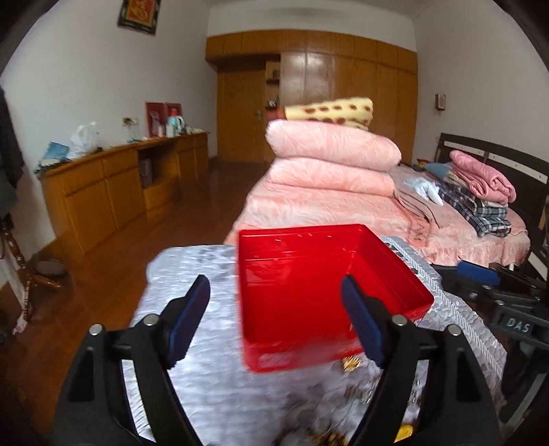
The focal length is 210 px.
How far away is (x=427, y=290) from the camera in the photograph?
22.2 cm

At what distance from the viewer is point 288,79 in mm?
2734

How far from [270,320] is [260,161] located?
3861mm

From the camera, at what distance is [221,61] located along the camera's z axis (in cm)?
289.1

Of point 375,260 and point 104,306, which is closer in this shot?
point 375,260

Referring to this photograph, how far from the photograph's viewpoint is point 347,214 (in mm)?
778

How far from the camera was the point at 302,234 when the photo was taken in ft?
1.258

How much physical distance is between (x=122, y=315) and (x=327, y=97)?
352.4 cm

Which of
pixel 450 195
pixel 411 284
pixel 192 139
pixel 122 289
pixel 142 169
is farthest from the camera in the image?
pixel 192 139

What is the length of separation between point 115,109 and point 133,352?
7.565 feet

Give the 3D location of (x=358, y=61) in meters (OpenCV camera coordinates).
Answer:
(1.303, -2.595, 2.408)

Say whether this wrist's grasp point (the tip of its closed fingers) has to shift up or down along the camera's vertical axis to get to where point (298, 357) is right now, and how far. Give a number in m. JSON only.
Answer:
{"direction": "down", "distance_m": 0.099}

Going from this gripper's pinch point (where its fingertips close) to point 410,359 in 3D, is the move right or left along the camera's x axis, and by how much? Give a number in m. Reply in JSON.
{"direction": "right", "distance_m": 0.043}

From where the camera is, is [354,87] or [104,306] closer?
[104,306]

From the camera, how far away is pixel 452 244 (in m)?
0.731

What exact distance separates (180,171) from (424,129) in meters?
3.482

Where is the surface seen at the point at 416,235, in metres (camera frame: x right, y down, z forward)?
(0.596, 0.042, 0.759)

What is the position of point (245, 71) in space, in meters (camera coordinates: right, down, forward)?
(-0.574, -2.884, 3.159)

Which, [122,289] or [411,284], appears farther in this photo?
[122,289]

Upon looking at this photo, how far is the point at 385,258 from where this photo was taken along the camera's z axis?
0.323 meters

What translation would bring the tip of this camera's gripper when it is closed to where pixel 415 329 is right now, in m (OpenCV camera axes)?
(0.054, 0.005, -0.069)

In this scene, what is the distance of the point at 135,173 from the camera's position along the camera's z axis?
140.0 centimetres

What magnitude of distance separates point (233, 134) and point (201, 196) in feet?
7.082

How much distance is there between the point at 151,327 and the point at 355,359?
23.8 cm

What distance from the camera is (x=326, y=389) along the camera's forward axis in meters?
0.176

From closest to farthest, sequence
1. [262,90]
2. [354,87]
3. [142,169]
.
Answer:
[142,169], [354,87], [262,90]

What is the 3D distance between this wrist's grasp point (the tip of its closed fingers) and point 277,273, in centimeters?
23.2
